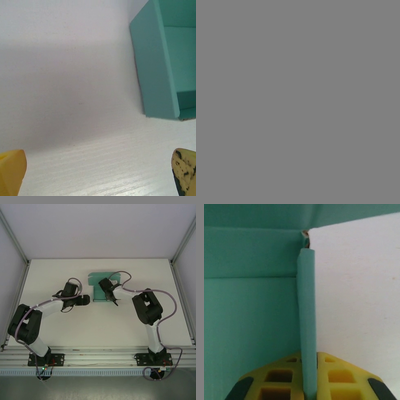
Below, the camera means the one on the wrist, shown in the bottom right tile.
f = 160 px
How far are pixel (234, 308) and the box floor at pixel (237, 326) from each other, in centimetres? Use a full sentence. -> The distance from pixel (234, 308) to the box floor at pixel (237, 326) is 1.0 centimetres.
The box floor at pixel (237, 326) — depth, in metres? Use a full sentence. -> The box floor at pixel (237, 326) is at a depth of 0.086 metres.
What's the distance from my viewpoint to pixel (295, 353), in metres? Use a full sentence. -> Pixel (295, 353) lies at roughly 0.090 metres from the camera.
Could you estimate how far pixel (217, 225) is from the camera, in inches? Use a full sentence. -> The estimated depth of pixel (217, 225) from the camera is 3.4 inches.
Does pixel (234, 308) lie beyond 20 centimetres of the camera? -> no
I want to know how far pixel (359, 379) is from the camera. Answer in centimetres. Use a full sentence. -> Pixel (359, 379) has a depth from the camera of 6.2 centimetres.
